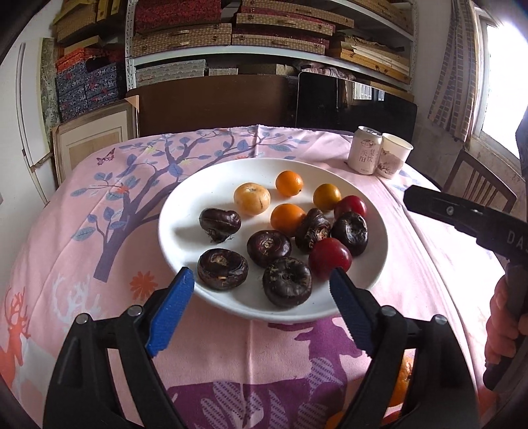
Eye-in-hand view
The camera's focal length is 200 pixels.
Relative position in the image: is the white plate at (185, 238) right or left of the dark chestnut? Return JSON.
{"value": "left"}
Can you confirm whether the dark chestnut is narrower than 0.7 inches? Return JSON.
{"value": false}
